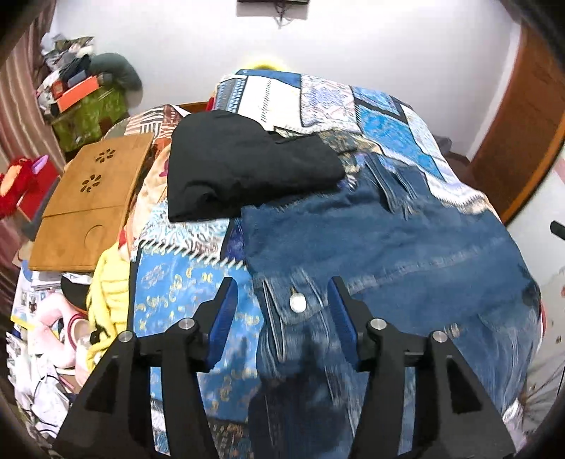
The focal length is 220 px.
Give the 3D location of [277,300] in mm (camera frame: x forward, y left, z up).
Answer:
(220, 7, -77)

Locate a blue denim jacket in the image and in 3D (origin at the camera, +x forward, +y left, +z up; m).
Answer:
(381, 254), at (0.257, -0.126, -0.034)

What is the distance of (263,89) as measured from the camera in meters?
0.503

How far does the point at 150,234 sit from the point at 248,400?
23.6 centimetres

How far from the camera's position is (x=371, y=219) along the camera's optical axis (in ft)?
0.953

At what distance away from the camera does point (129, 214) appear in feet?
1.321

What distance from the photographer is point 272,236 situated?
281 mm

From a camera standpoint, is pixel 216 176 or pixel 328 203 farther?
pixel 328 203

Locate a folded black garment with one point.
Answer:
(240, 162)

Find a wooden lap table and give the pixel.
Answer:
(92, 191)

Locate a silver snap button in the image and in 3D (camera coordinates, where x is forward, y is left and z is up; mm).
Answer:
(297, 303), at (212, -14, -76)

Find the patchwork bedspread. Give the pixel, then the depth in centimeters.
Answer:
[371, 113], 56.8 centimeters

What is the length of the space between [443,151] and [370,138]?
1.287 m

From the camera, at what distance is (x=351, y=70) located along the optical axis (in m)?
1.108

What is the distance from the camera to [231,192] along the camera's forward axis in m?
0.259

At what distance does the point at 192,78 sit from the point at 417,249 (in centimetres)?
151.4

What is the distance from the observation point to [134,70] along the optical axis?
0.866m

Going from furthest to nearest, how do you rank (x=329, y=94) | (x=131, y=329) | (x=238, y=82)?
1. (x=329, y=94)
2. (x=238, y=82)
3. (x=131, y=329)

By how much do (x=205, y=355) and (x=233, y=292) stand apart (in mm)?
46

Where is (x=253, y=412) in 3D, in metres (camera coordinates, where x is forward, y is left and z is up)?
(0.170, 0.033, -0.201)

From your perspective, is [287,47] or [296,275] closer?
[296,275]

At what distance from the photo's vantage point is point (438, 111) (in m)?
1.277
